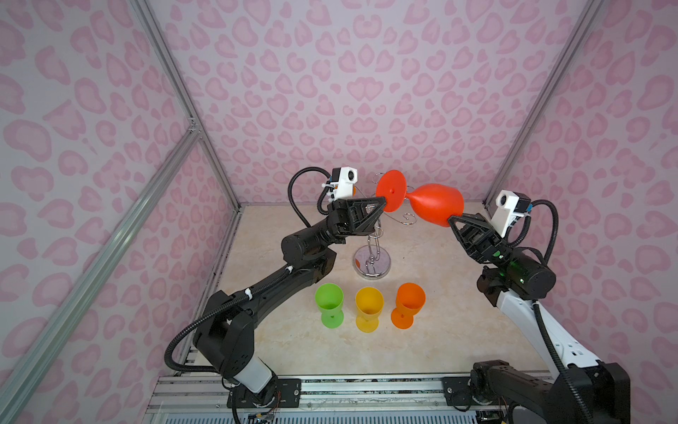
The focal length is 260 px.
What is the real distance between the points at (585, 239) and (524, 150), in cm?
40.6
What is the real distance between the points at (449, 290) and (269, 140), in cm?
87.4
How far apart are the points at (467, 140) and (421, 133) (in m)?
0.187
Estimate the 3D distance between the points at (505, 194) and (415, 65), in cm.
56.8
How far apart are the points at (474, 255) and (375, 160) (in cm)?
67.4
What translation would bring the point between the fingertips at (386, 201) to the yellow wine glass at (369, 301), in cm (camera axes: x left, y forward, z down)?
0.3, 33.0, 27.9
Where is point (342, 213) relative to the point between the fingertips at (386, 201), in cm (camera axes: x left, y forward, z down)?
8.1, 2.4, 2.1
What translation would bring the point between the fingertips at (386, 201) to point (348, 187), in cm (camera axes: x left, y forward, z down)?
6.9, 5.2, -3.3
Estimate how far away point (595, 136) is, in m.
0.738
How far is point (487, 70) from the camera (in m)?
0.842
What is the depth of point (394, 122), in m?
0.972
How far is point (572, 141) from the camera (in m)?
0.813
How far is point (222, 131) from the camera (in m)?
0.984
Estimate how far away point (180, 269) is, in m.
0.889
